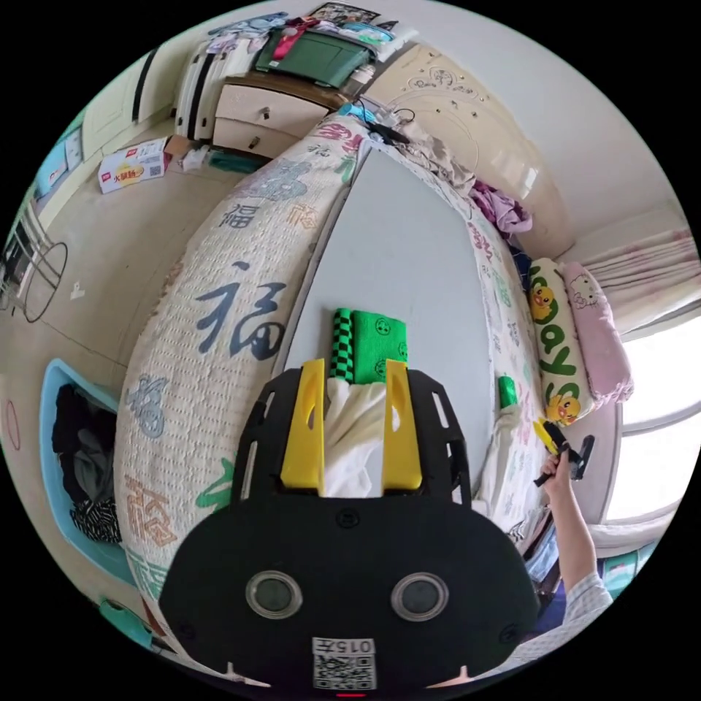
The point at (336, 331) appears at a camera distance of ten inches.
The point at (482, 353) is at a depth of eighteen inches.
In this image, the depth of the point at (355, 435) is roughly eight inches.
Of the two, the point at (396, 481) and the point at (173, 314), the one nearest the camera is the point at (396, 481).
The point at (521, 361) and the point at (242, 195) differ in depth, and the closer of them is the point at (242, 195).
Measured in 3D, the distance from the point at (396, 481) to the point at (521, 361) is thirty-seven inches.
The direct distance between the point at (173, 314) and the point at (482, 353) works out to twenty-four inches.
